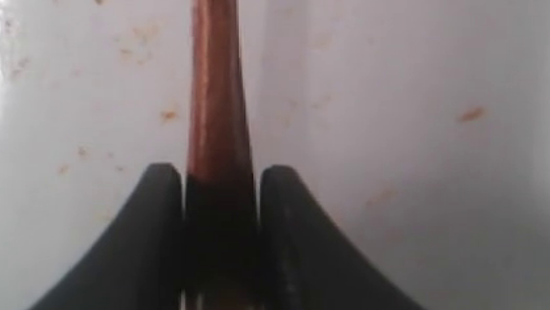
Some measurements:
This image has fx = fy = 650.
In the tool frame, what's the up/down move from the current aim to the spoon @ [215, 21]? I need it in centimetres. Answer: up: 4.2
